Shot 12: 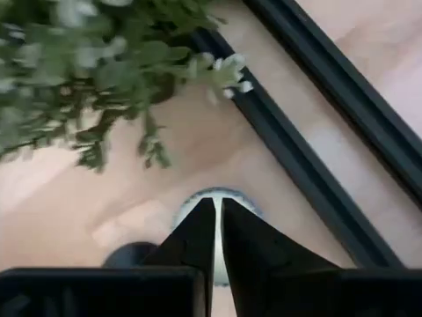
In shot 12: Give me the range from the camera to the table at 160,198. Approx. 22.2 centimeters
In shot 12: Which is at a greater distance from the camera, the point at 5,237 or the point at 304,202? The point at 5,237
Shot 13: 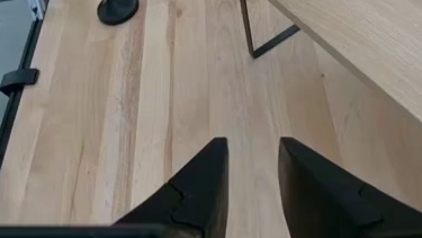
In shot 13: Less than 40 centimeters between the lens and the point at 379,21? Yes
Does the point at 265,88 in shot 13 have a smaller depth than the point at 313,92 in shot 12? No
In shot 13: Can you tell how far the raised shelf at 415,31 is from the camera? Approx. 27.0 centimeters
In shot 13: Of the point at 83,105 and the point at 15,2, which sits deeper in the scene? The point at 15,2
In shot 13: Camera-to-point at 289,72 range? Approx. 45.0 centimeters
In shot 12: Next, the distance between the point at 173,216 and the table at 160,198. Approx. 1.8 centimeters
